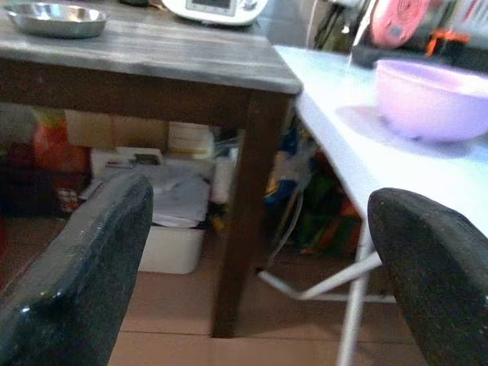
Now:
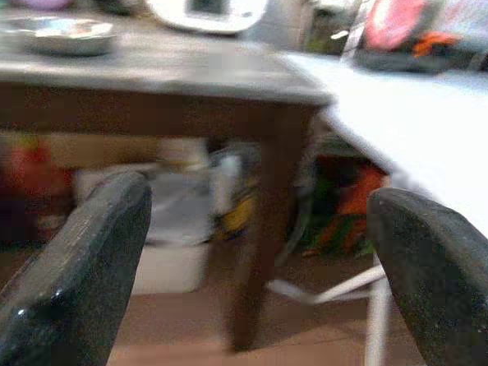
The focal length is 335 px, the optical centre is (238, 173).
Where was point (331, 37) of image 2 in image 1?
[341, 33]
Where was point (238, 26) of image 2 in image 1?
[241, 18]
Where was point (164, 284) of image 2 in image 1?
[161, 264]
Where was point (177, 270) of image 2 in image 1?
[173, 251]
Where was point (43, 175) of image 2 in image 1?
[62, 153]
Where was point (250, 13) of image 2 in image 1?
[255, 6]
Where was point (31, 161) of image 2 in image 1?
[50, 137]
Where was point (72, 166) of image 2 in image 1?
[87, 146]
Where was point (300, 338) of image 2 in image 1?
[286, 331]
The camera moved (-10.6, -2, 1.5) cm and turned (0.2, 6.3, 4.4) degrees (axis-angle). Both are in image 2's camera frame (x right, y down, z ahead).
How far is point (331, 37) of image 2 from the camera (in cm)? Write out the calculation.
Match in image 1: (341, 33)
Lens distortion: small
Corrected for the turn = (341, 33) rotated by (-0.2, -6.3, -4.4) degrees = (291, 32)
Disparity in x = 291 - 331 = -40 px
Pixels from centre = 291 - 238 = 53 px
Depth = (focal length * move right - pixels from centre * move ahead) / disparity = (335 * (-10.6) - 53 * 1.5) / (-40) = (-3551 - 79.5) / (-40) = -3630.5 / (-40) = 90.8 cm
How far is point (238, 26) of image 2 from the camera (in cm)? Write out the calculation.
Match in image 1: (241, 18)
Lens distortion: small
Corrected for the turn = (241, 18) rotated by (-0.2, -6.3, -4.4) degrees = (192, 20)
Disparity in x = 192 - 238 = -46 px
Pixels from centre = 192 - 238 = -46 px
Depth = (focal length * move right - pixels from centre * move ahead) / disparity = (335 * (-10.6) - (-46) * 1.5) / (-46) = (-3551 - (-69)) / (-46) = -3482 / (-46) = 75.7 cm
